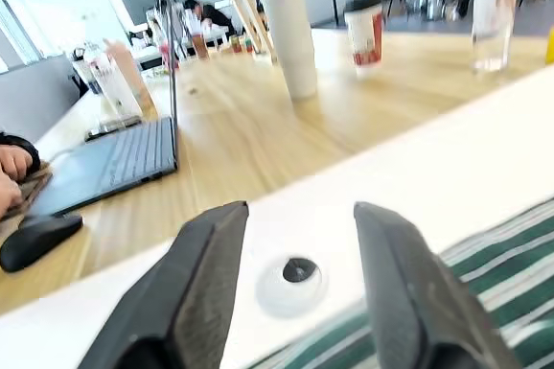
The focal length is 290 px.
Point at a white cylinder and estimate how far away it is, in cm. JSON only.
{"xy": [283, 1], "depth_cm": 46.0}
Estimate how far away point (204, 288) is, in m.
0.064
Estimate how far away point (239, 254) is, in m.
0.090
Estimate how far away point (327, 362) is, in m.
0.165
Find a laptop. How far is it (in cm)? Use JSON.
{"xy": [117, 162], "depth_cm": 48.3}
